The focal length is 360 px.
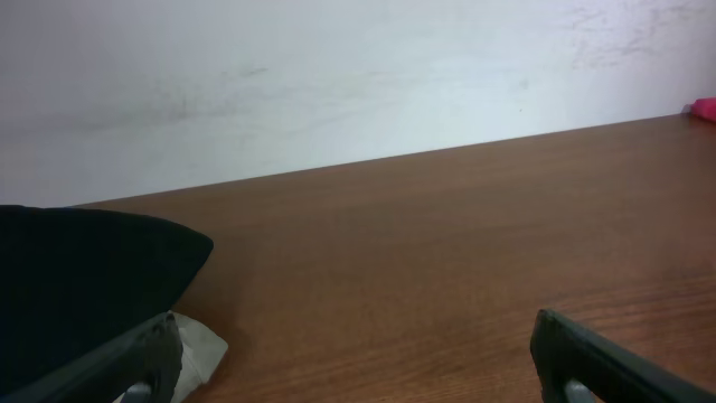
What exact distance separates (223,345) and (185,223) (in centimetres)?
25.9

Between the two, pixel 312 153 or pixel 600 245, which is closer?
pixel 600 245

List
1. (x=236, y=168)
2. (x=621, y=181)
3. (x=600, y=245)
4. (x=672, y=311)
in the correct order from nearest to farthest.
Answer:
(x=672, y=311) < (x=600, y=245) < (x=621, y=181) < (x=236, y=168)

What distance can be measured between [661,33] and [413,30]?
0.442 meters

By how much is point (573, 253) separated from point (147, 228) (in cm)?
42.8

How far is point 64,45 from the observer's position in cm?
48.1

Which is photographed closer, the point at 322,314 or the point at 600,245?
the point at 322,314

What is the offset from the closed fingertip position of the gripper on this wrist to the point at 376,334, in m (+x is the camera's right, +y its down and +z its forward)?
(0.015, 0.078, 0.214)

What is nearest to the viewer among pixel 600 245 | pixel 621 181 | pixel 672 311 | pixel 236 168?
pixel 672 311

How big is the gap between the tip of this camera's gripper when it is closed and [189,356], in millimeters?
206

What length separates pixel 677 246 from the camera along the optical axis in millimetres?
372

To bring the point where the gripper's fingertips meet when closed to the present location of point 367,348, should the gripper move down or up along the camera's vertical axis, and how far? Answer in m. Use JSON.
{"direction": "down", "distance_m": 0.086}

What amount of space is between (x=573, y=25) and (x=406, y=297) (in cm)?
54.4

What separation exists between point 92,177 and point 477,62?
643mm

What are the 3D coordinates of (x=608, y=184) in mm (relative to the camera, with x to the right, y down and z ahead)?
(342, -25, 496)

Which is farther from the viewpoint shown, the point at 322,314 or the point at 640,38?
the point at 640,38

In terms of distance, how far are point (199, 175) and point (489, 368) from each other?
518 mm

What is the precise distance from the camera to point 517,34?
581mm

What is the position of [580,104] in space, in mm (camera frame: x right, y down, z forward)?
(403, -178, 658)

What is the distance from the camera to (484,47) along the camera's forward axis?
58.2 cm

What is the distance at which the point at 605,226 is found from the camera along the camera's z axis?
413mm

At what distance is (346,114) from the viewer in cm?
59.7

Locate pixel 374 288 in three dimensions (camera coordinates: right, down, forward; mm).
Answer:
(14, 84, 357)

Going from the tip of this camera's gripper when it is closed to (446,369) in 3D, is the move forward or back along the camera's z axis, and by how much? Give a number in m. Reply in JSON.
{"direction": "forward", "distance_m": 0.179}

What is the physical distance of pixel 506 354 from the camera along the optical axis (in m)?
0.281

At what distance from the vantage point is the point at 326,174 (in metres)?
0.600

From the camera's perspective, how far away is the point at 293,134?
0.598 metres
